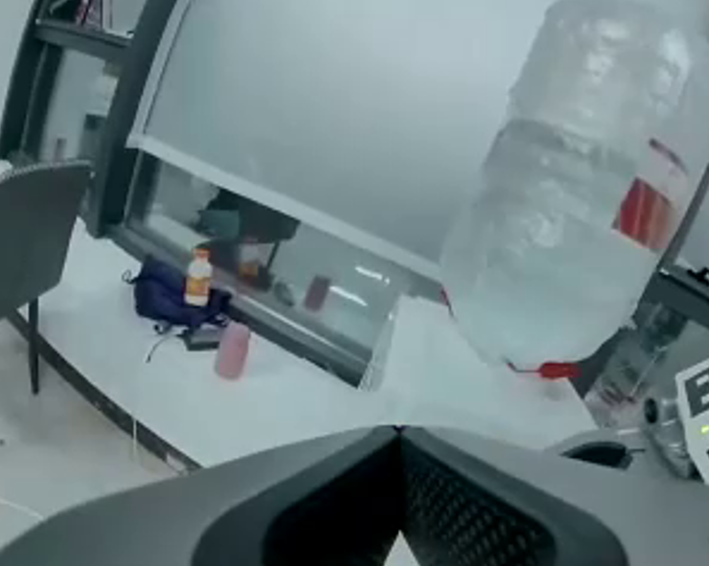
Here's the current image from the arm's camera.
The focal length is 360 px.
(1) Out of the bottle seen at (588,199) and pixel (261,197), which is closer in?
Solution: the bottle seen at (588,199)
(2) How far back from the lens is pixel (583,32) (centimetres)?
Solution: 28.4 centimetres
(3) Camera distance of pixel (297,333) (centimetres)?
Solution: 119.1 centimetres
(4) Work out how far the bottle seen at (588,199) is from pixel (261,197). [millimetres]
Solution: 1006 millimetres
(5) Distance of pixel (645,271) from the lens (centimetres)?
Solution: 33.2 centimetres
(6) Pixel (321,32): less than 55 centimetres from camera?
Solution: no
